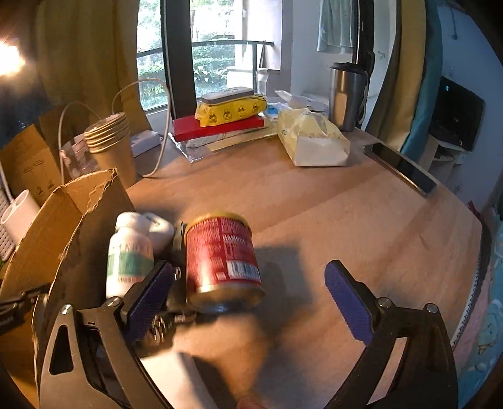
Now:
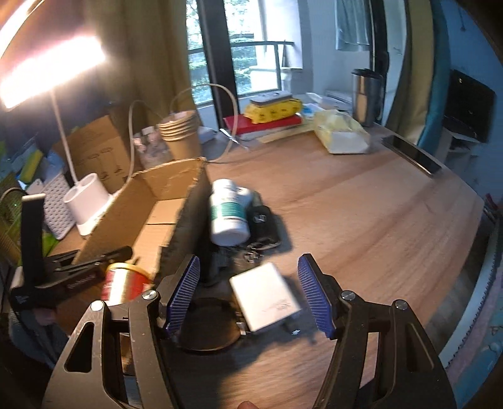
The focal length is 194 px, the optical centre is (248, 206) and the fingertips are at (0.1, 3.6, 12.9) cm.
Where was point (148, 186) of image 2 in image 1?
[72, 201]
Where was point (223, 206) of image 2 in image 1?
[120, 258]
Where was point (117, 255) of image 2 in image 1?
[38, 293]
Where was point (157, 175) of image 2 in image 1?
[78, 189]
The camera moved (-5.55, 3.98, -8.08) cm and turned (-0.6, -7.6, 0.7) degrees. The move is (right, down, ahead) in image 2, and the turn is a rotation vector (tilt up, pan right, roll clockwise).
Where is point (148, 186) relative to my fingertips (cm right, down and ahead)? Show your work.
In image 1: (72, 201)
Lens distortion: too large to triangulate
Depth: about 29.4 cm
Right of the camera: about -16.7 cm
Down from the camera: about -3.3 cm
From the fingertips = (right, down, depth) - fingertips = (-16.7, -3.3, 29.4) - (0.1, 3.6, 12.9) = (-16.8, -6.9, 16.5) cm
Between the fingers? no
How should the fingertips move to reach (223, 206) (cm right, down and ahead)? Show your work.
In image 1: (120, 258)
Lens distortion: too large to triangulate
Depth: about 21.5 cm
Right of the camera = (x - centre x) * depth / focal length = (223 - 248) * 21.5 / 194 = -2.8 cm
Down from the camera = (y - centre y) * depth / focal length = (206 - 206) * 21.5 / 194 = 0.0 cm
From the fingertips = (right, down, depth) - fingertips = (-2.8, 0.0, 21.5) - (0.1, 3.6, 12.9) = (-2.9, -3.6, 8.6) cm
Between the fingers? no
